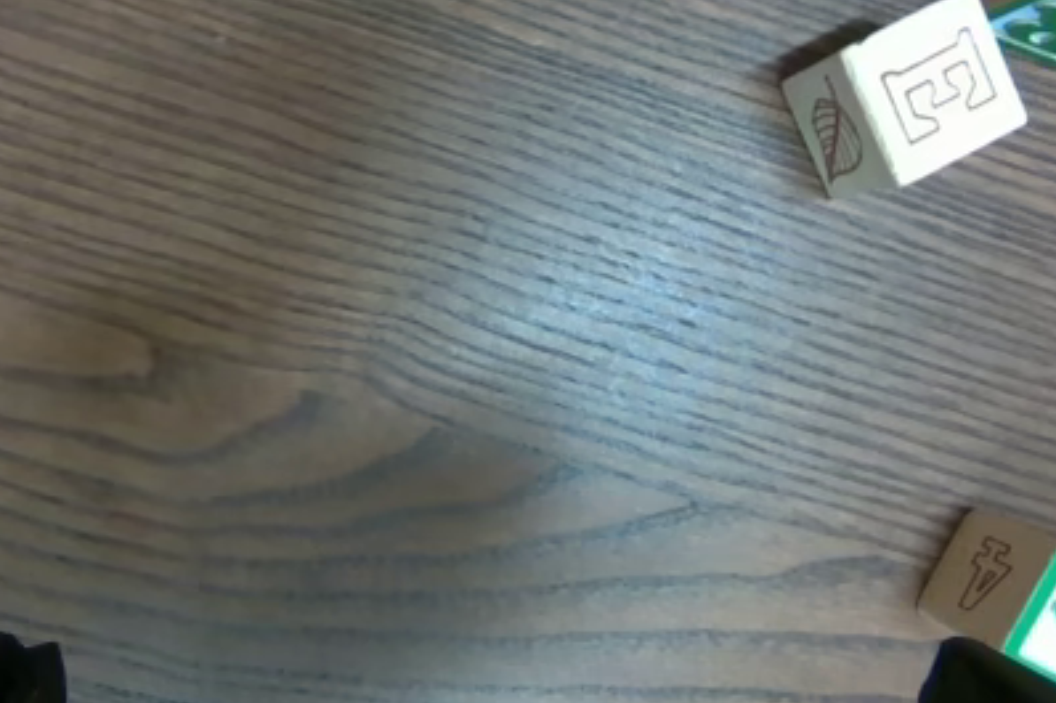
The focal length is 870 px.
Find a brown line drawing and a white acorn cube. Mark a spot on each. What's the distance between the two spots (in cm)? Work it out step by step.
Brown line drawing: at (834, 126), depth ≈ 18.6 cm
White acorn cube: at (906, 102), depth ≈ 17.2 cm
Offset in the image plane ≈ 0.9 cm
Depth offset = 18.6 - 17.2 = 1.4 cm
Distance = sqrt(offset in the image plane^2 + depth offset^2) = sqrt(0.9^2 + 1.4^2) = 1.7 cm
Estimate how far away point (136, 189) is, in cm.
19.2
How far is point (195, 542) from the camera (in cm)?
20.0
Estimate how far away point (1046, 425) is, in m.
0.21
